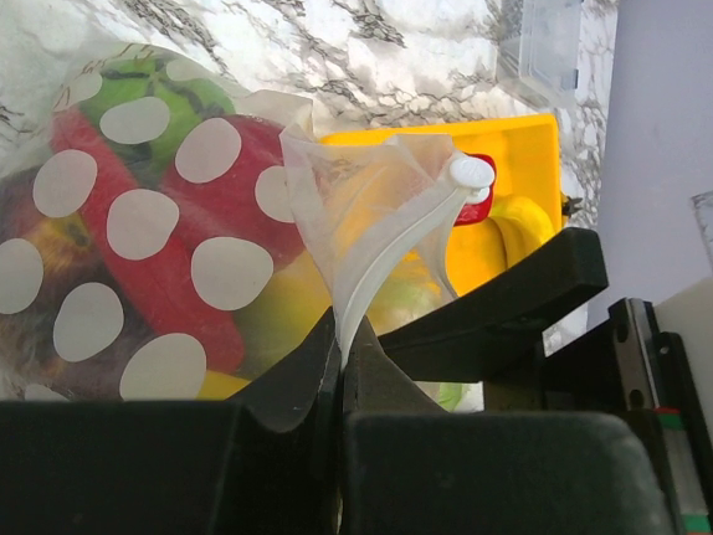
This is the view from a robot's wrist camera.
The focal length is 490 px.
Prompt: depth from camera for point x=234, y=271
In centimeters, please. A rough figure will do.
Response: 18

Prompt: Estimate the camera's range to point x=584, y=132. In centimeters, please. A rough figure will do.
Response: 79

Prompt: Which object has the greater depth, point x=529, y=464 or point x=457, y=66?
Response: point x=457, y=66

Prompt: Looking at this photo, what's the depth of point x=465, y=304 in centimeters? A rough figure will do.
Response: 17

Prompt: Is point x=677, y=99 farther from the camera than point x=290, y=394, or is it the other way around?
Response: point x=677, y=99

